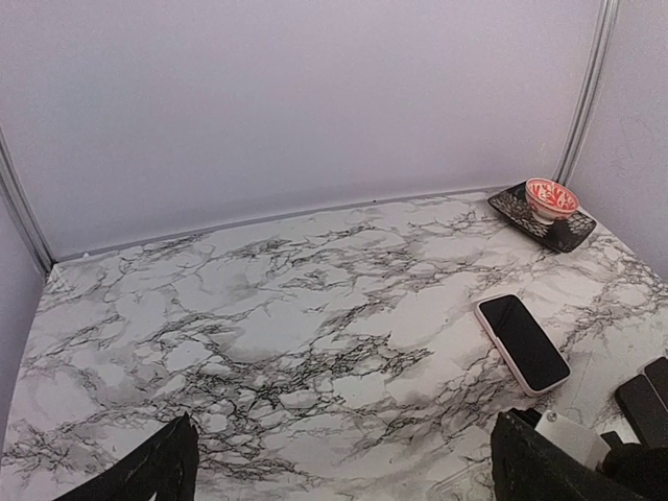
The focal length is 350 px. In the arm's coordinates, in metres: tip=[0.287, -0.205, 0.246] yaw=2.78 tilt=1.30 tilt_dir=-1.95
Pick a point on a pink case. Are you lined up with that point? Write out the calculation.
Pink case: pixel (522, 341)
Spot straight below the gripper: below the image
Offset right in the image ~ 0.238 m
Offset up in the image ~ 0.195 m
Image right, in the arm's axes = (cos(yaw), sin(yaw)) = (cos(2.78), sin(2.78)) = (-0.935, 0.354)
Image up, in the arm's axes = (-sin(yaw), cos(yaw)) = (-0.354, -0.935)
Move = offset right * image right + offset up * image up = 0.238 * (-0.935, 0.354) + 0.195 * (-0.354, -0.935) = (-0.292, -0.098) m
New position = tip + move = (0.287, -0.205) + (-0.292, -0.098) = (-0.005, -0.303) m
Distance to move = sqrt((-0.292)**2 + (-0.098)**2) = 0.308 m
Lined up (within 0.02 m)? 0.308 >= 0.02, so no
